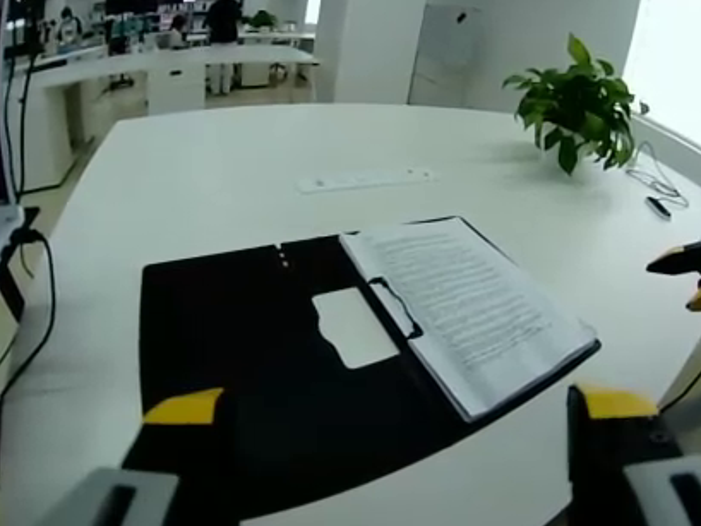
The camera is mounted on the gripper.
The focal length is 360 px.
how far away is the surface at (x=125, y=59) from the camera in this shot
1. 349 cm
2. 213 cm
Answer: 2
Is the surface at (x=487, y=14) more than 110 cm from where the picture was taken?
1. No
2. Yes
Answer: 2
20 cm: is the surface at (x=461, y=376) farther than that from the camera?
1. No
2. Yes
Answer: 2
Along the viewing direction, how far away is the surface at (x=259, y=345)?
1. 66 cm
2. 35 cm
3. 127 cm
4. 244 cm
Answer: 2
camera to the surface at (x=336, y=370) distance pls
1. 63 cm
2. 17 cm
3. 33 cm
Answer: 3
